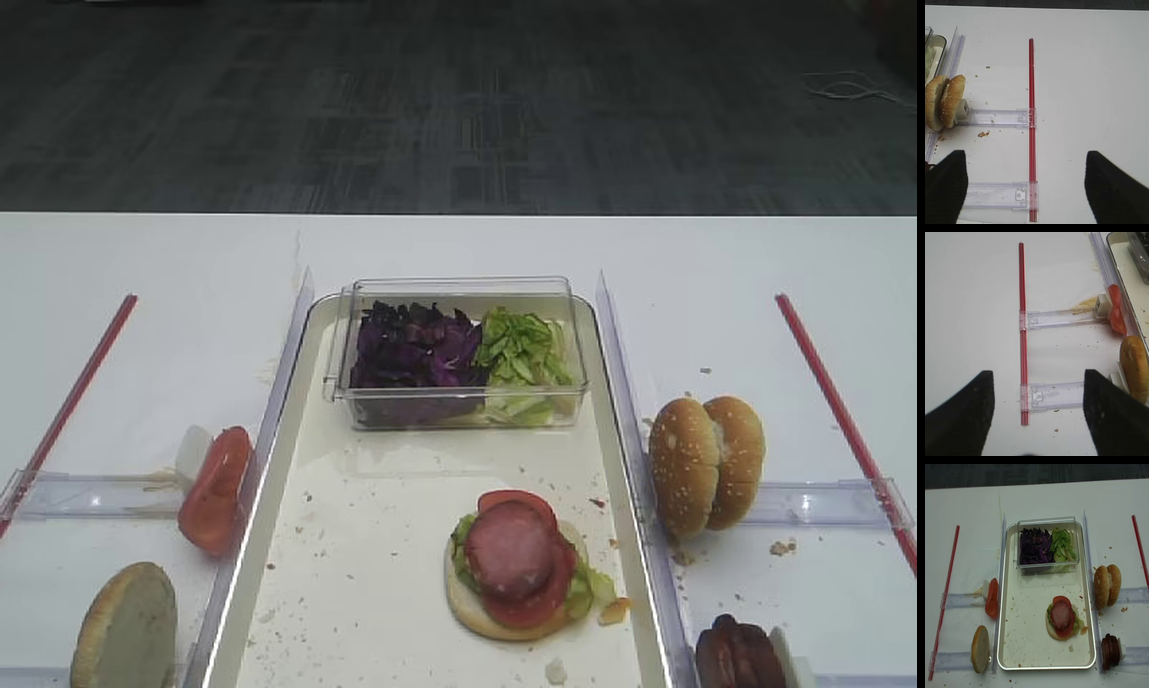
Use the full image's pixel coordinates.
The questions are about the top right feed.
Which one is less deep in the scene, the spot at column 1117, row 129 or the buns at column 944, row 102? the buns at column 944, row 102
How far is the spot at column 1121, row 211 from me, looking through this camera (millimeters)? 82 mm
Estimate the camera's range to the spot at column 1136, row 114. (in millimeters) 433 mm
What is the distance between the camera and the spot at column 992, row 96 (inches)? 17.2 in
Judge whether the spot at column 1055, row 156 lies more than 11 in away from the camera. yes
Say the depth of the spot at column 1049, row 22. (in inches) 23.1 in
